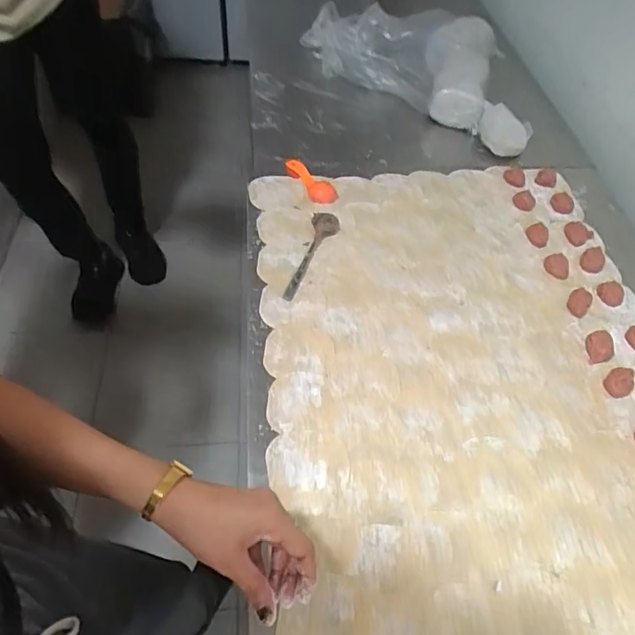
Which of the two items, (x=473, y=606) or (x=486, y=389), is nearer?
(x=473, y=606)

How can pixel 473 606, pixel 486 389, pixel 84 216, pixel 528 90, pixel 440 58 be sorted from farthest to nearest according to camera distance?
1. pixel 84 216
2. pixel 528 90
3. pixel 440 58
4. pixel 486 389
5. pixel 473 606

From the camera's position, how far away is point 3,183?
4.844ft

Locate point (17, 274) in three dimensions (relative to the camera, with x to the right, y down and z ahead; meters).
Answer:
(-0.949, -0.135, 1.623)

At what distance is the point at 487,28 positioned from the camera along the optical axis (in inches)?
33.80

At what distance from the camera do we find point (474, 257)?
2.406 ft

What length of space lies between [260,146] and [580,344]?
0.682 metres

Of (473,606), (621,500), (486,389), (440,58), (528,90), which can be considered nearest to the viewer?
(473,606)

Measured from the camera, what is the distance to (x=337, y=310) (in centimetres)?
66.1

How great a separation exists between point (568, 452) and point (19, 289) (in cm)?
166.6

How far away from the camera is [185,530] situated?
0.387m

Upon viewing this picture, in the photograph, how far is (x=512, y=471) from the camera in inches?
21.33

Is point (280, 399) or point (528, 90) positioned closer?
point (280, 399)

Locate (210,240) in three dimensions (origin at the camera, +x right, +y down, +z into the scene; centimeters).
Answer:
(-37.1, -26.9, 178.6)

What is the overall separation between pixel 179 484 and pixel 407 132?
0.764 metres

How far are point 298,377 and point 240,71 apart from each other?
183.5 centimetres

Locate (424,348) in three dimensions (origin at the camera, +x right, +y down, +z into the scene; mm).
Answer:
(131, 39, 633)

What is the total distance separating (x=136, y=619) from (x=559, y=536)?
0.476 meters

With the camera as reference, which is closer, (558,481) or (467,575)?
(467,575)

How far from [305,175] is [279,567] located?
0.582 m

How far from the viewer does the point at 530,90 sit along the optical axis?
110.5 cm

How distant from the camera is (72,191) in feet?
5.571

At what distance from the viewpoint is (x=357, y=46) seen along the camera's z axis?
930 mm
